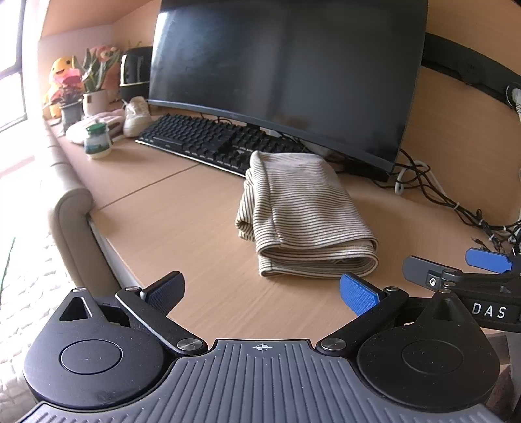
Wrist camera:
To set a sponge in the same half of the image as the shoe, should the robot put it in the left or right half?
Left
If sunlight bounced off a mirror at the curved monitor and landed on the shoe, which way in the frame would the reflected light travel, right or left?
Left
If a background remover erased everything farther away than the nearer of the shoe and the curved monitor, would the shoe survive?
No
